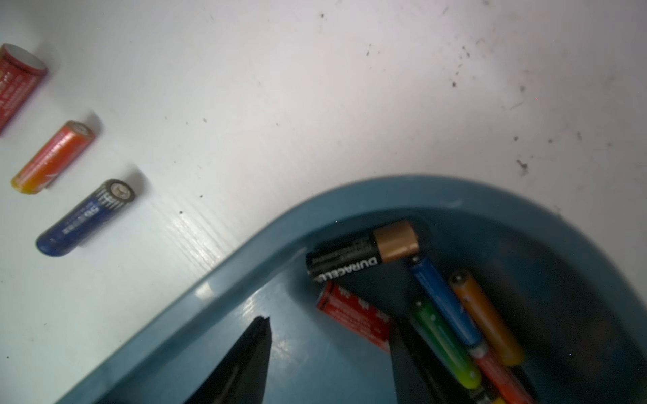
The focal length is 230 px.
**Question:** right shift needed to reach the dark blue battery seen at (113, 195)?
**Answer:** nope

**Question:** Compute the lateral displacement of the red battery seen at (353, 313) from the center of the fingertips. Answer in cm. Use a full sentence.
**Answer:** The left/right displacement of the red battery seen at (353, 313) relative to the tool tip is 1.3 centimeters to the right.

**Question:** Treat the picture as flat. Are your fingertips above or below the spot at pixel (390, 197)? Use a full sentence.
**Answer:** The fingertips appear below the spot at pixel (390, 197) in the picture.

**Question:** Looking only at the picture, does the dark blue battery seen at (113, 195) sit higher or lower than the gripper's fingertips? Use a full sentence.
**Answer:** In the picture, the dark blue battery seen at (113, 195) appears higher than the gripper's fingertips.

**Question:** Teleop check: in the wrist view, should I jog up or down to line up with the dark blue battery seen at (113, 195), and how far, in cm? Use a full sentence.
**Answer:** The TCP, moving up or down in the tool frame to center on the dark blue battery seen at (113, 195), needs to go 4.3 centimeters up.

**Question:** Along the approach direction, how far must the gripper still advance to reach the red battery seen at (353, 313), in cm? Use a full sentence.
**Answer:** The forward offset of the red battery seen at (353, 313) from the gripper's fingertips along the approach axis is 0.8 centimeters.

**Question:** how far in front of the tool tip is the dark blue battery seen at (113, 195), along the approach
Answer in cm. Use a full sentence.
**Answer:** The forward offset of the dark blue battery seen at (113, 195) from the gripper's fingertips along the approach axis is 3.2 centimeters.

